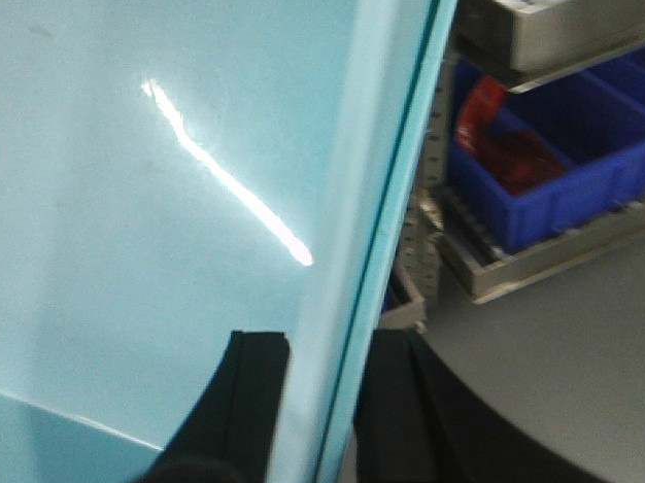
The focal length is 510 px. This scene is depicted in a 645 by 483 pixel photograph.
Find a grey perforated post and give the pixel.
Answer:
(429,234)

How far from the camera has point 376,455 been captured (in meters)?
0.08

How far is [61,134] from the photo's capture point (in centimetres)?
20.9

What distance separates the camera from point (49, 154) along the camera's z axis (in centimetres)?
21.1

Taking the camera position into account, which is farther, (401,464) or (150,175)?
(150,175)

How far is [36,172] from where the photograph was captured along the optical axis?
0.701 ft

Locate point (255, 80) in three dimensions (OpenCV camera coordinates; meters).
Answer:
(-0.027, -0.065, 0.204)

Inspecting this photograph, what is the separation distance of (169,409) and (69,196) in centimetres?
10.1

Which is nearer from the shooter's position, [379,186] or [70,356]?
[379,186]

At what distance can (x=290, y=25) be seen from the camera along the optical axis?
0.663ft

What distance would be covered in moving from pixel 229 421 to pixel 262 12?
171 millimetres

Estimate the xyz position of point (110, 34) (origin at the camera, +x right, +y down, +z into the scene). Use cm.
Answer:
(-8.4, -8.2, 20.1)

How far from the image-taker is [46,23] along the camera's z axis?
202 millimetres

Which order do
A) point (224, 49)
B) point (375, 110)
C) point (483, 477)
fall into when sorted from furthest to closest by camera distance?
1. point (224, 49)
2. point (375, 110)
3. point (483, 477)

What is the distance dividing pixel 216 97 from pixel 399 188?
0.12 metres

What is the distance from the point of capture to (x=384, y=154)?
111mm

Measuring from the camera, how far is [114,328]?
0.22 m

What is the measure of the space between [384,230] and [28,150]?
0.17 meters
